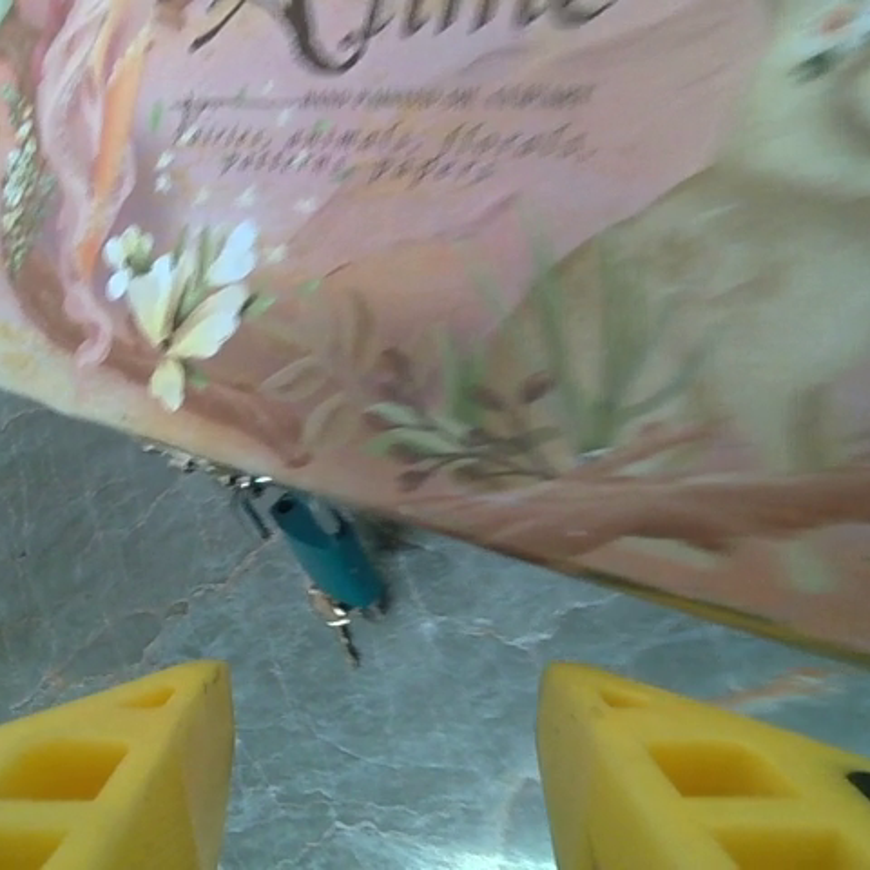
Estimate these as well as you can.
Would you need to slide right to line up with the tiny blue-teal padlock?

nope

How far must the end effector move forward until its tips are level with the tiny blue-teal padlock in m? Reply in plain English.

Approx. 0.062 metres.

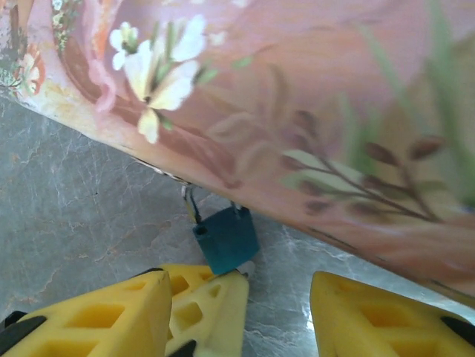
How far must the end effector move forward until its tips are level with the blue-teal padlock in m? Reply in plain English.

Approx. 0.030 metres.

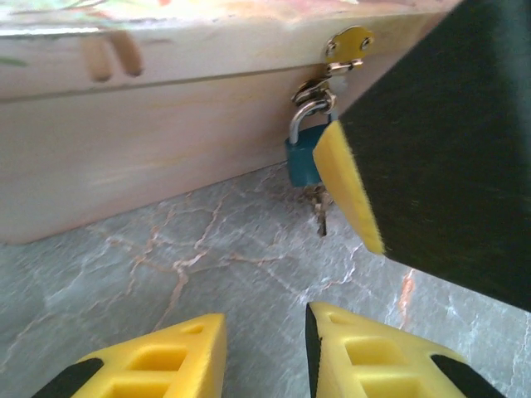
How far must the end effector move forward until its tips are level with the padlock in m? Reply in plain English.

Approx. 0.058 metres.

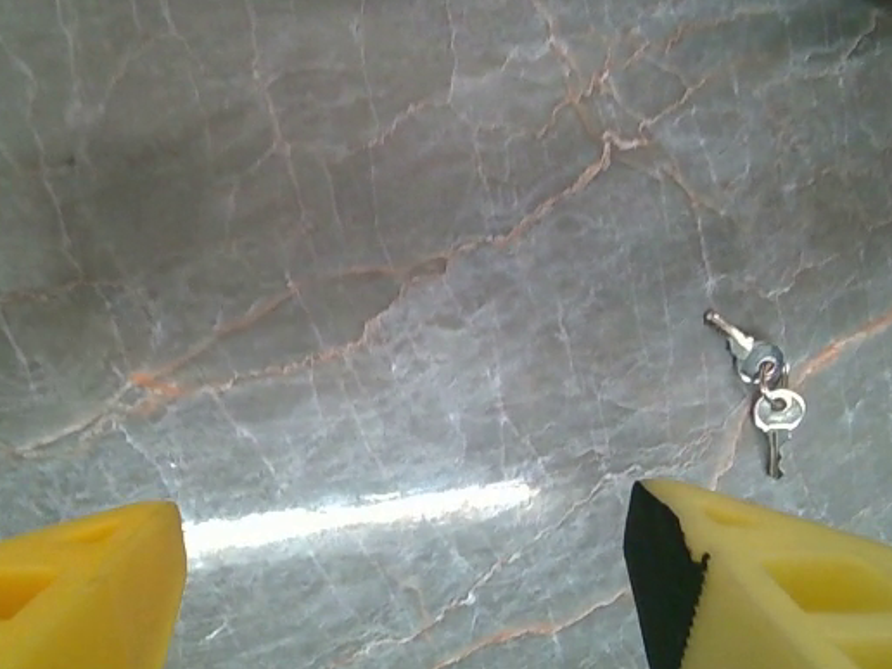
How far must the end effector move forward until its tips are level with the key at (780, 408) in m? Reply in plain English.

Approx. 0.100 metres.

